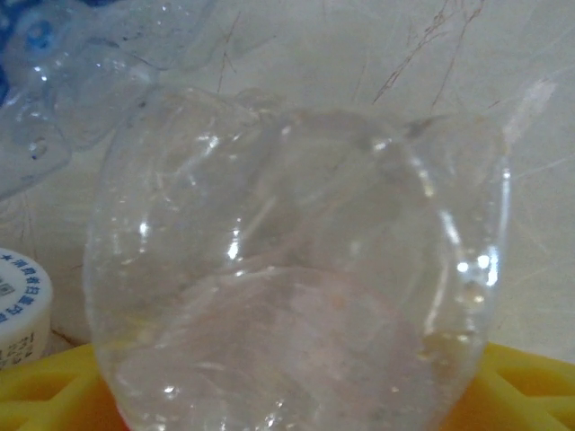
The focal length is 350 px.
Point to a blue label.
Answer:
(36, 36)

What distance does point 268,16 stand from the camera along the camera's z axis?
0.074m

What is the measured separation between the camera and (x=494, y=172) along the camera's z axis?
8.1cm

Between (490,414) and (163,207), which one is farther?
(163,207)

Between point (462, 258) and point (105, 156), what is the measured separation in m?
0.095

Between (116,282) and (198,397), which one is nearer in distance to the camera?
(198,397)

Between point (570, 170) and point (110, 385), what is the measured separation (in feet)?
0.347

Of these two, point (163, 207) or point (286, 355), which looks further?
point (163, 207)

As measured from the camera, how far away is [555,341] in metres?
0.095

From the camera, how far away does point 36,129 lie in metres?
0.087

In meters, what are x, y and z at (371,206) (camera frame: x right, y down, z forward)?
(0.021, -0.003, 0.085)

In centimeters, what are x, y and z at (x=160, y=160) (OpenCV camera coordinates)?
(-3.0, -1.4, 8.7)

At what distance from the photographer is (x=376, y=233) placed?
0.086m

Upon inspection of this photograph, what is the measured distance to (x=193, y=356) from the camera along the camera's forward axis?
64mm

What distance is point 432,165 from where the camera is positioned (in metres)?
0.082

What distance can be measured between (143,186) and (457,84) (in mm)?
76

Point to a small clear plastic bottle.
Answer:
[296, 268]

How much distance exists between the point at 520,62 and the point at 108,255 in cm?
10.2

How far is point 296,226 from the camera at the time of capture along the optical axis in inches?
3.29
